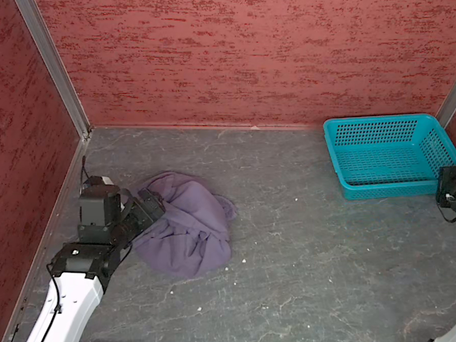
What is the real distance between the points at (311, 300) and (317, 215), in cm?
23.9
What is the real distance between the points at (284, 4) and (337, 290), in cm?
72.2
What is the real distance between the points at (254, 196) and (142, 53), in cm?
51.8
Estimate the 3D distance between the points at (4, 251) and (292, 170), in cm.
78.1
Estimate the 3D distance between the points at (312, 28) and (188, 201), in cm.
56.0
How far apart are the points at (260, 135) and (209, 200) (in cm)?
37.3
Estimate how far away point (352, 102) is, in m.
1.182
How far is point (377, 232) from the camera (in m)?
0.998
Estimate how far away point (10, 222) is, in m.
0.888
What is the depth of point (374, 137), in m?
1.173
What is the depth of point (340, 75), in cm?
110.4
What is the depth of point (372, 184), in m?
0.971
